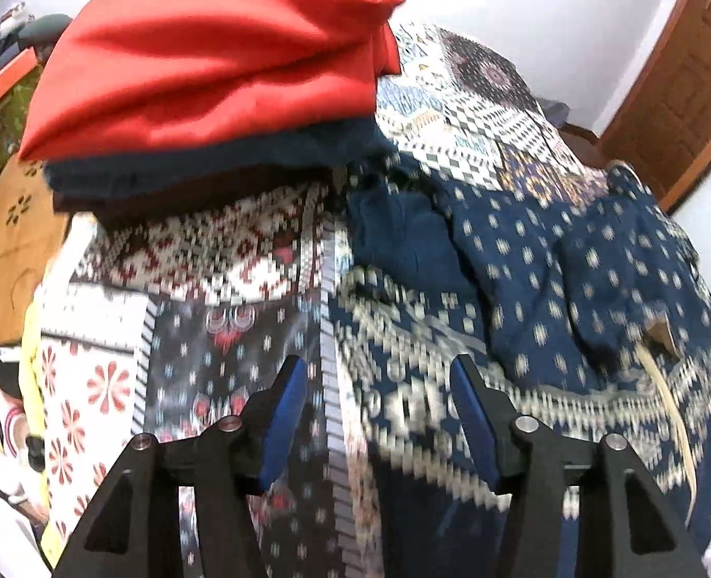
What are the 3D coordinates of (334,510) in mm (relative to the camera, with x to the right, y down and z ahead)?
(-14, 119, 141)

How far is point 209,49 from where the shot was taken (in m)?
0.110

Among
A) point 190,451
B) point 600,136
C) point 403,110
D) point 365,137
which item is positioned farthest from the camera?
point 600,136

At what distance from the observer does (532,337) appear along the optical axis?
18.7 centimetres

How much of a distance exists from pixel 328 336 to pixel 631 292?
8.78 inches

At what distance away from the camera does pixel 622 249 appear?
18.3 centimetres

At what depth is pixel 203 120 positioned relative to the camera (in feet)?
0.441

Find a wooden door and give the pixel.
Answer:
(689,84)

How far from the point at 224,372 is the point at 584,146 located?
231.0 centimetres

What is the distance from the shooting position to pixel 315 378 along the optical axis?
0.187 m

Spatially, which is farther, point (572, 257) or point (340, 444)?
point (572, 257)

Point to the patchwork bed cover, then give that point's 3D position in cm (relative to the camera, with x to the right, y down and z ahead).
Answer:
[120, 342], at (-17.1, 3.9, 18.2)

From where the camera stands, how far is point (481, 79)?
0.522 m

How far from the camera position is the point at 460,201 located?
0.266 metres

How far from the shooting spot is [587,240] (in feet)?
0.673

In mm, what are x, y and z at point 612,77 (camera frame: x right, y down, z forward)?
(1598, -1345, 1160)

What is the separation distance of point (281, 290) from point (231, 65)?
0.515 feet

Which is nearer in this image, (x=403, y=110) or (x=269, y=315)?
(x=269, y=315)

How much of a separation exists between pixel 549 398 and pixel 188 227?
30.0 cm
